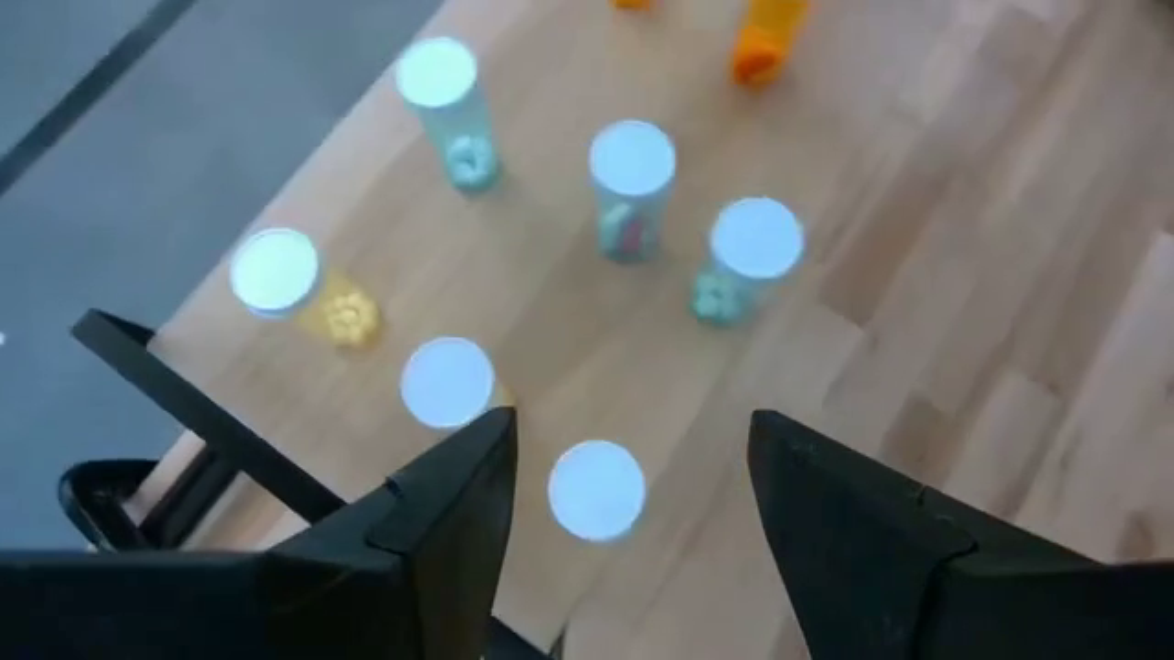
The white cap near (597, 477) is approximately 2.6 centimetres in width.
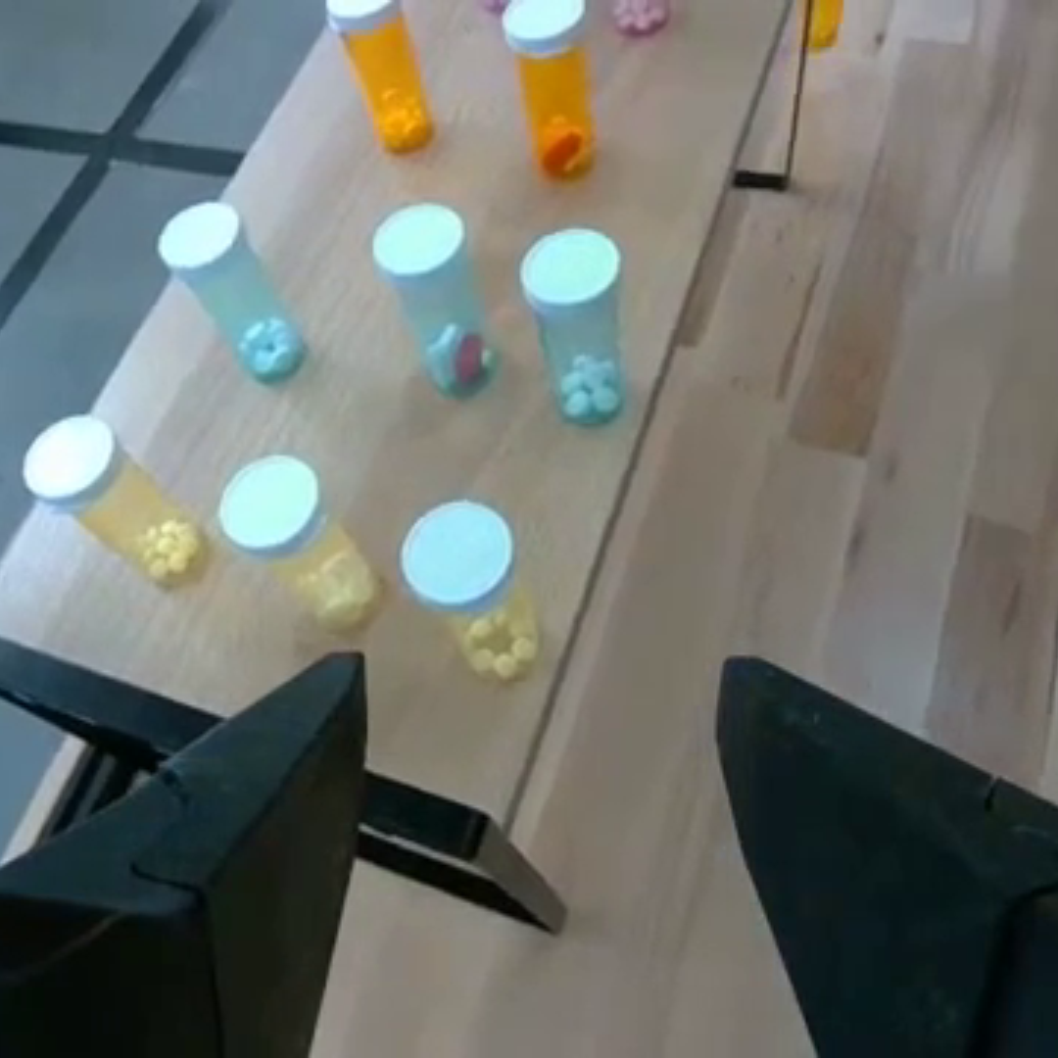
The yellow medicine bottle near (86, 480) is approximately 2.2 centimetres in width.
